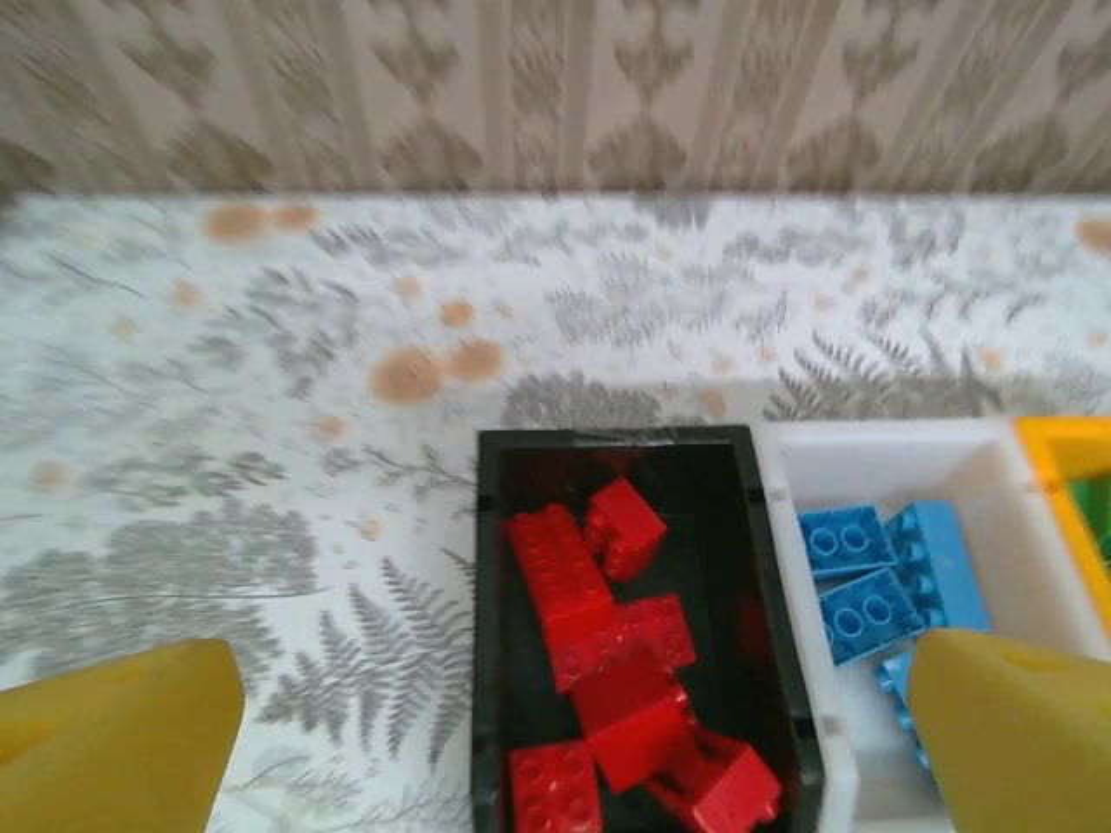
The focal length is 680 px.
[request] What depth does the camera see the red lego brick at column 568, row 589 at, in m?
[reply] 0.294 metres.
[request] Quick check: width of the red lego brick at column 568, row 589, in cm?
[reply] 3.1 centimetres.
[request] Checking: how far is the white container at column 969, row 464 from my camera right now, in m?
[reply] 0.309 metres.
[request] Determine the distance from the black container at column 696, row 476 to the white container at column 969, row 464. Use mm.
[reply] 125 millimetres.
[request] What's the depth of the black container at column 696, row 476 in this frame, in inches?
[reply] 12.5 inches.
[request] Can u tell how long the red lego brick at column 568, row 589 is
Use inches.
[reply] 2.5 inches.
